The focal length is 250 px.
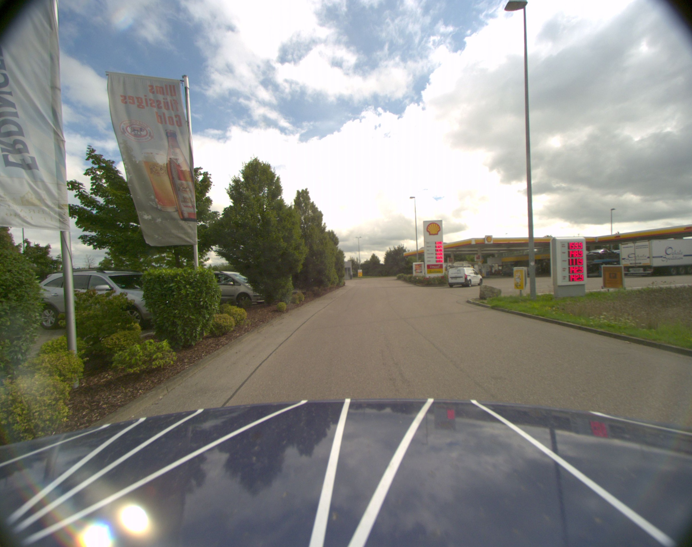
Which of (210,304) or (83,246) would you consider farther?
(83,246)

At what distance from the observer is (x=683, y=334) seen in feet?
16.9

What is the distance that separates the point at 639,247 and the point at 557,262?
2930cm

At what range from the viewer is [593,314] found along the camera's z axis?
7.27 meters

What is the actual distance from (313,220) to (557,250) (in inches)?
493

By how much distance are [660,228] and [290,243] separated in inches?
1878

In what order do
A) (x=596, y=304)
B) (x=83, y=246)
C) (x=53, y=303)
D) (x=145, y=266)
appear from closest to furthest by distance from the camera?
1. (x=53, y=303)
2. (x=596, y=304)
3. (x=83, y=246)
4. (x=145, y=266)

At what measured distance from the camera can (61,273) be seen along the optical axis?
3.34 metres

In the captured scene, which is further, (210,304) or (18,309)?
(210,304)

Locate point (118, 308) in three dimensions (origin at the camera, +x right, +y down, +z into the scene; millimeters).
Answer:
(-4318, 670, 4690)

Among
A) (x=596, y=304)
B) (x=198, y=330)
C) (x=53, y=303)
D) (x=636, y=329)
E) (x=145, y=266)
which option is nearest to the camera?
(x=53, y=303)

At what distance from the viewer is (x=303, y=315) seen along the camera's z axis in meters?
9.89

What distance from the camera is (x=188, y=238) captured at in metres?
6.29

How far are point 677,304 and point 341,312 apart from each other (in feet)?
34.4

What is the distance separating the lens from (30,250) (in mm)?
26473

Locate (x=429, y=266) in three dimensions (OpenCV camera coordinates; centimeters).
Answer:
(927, -80, 2718)

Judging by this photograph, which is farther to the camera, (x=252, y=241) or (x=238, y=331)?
(x=252, y=241)

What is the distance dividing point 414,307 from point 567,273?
20.8ft

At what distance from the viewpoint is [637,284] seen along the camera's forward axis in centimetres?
1693

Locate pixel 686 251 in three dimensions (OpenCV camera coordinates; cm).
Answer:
(3803, -243, 2702)

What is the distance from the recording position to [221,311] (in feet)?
26.8

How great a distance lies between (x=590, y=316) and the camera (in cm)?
730

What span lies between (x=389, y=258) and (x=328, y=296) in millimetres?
62828
